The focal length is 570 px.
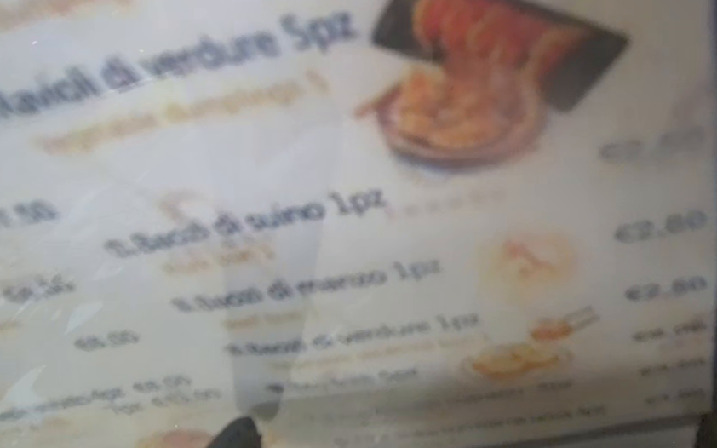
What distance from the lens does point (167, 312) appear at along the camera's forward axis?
8.9 centimetres

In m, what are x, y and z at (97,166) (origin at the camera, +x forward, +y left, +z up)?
(0.069, 0.027, 0.006)

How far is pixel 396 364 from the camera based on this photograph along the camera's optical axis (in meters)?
0.095

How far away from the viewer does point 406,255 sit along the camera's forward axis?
7.5 cm

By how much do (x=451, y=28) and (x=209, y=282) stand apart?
4.8 cm

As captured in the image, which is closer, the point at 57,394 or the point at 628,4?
the point at 628,4

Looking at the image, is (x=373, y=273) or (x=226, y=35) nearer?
(x=226, y=35)

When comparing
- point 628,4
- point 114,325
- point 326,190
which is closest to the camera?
point 628,4

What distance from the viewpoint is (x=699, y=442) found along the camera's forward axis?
0.093 meters

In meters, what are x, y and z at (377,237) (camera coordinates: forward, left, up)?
(0.073, -0.003, -0.001)

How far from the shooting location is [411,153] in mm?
63

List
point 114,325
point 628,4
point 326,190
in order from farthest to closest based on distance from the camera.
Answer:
point 114,325
point 326,190
point 628,4

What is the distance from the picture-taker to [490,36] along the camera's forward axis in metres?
0.051

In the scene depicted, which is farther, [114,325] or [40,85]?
[114,325]

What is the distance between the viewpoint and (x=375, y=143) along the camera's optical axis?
62 mm

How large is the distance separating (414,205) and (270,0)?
0.092ft

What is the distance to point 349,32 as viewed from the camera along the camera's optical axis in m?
0.053

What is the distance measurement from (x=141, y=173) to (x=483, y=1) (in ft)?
0.138

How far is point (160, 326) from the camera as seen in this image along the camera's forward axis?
0.302 ft

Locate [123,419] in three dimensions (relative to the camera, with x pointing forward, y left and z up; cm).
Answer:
(11.5, 3.8, -3.0)

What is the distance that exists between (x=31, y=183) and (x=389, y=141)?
0.132 feet
